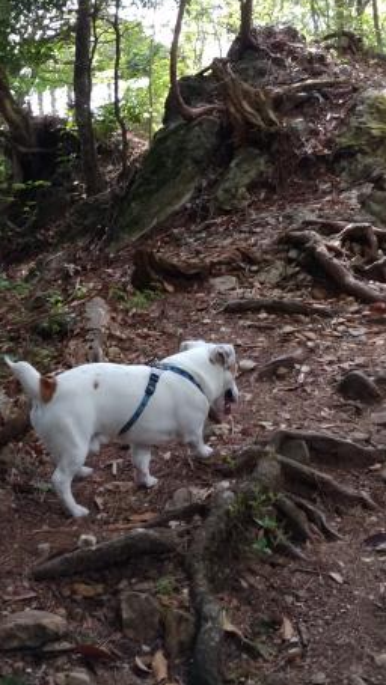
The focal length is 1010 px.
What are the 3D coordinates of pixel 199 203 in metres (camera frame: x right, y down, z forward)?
(0.08, -1.64, 11.91)

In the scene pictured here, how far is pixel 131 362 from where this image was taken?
764 cm

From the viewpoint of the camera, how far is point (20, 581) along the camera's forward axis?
474 centimetres

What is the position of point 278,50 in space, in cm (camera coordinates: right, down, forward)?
(128, -431, 1464)

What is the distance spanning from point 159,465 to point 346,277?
12.6 feet

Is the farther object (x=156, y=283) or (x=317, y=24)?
(x=317, y=24)

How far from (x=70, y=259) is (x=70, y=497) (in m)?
6.78

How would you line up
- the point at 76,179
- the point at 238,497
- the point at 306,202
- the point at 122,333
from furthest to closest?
the point at 76,179
the point at 306,202
the point at 122,333
the point at 238,497

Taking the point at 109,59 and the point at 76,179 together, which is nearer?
the point at 76,179

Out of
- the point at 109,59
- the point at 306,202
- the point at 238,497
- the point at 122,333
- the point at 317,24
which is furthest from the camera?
the point at 317,24

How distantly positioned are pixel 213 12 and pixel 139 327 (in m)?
19.2

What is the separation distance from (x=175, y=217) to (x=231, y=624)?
776 cm

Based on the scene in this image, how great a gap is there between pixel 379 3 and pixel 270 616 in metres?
25.1

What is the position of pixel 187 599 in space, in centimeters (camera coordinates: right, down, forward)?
(-3, 109, 462)

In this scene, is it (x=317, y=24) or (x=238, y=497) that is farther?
(x=317, y=24)

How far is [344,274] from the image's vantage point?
924 centimetres

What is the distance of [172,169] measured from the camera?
12487 millimetres

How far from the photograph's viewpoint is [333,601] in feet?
16.0

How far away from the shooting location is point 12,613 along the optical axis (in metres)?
4.51

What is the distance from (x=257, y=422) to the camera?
6.64 meters

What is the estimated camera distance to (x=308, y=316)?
8.79 m

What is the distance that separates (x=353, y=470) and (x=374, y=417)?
842 mm

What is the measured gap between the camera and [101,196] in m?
13.4
